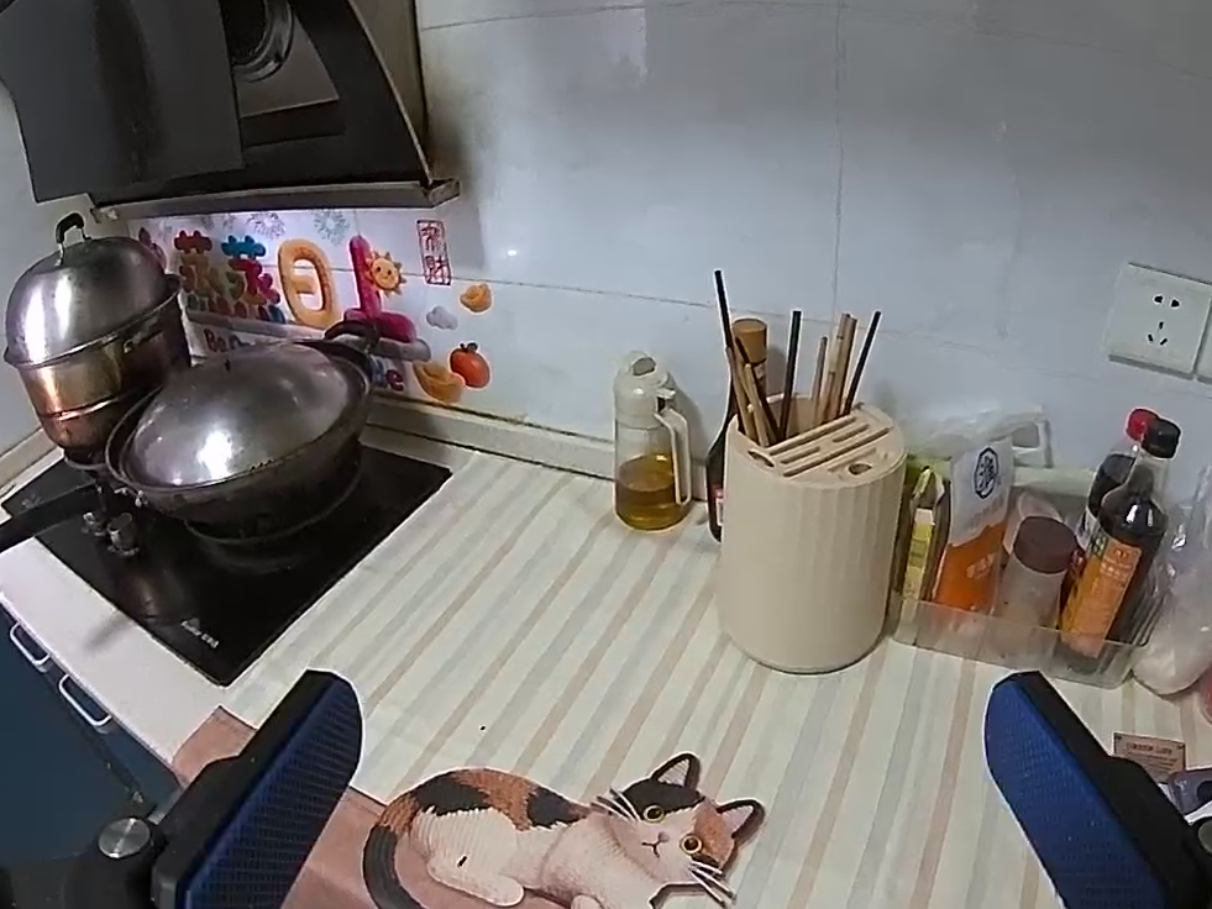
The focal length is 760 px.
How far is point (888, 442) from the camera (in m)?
0.590
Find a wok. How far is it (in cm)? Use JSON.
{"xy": [242, 442], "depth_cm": 71.5}
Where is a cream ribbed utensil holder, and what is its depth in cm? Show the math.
Location: (804, 550)
Edges: (725, 531), (895, 543)
Size in the image = sqrt((895 - 725)**2 + (543 - 531)**2) = 170 px
Real size ~ 13.9 cm
Depth = focal length * real size / size in the image = 760 * 13.9 / 170 = 62.1 cm
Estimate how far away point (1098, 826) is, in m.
0.074
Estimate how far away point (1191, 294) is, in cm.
54.3
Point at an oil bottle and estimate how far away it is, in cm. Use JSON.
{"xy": [652, 462], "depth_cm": 78.4}
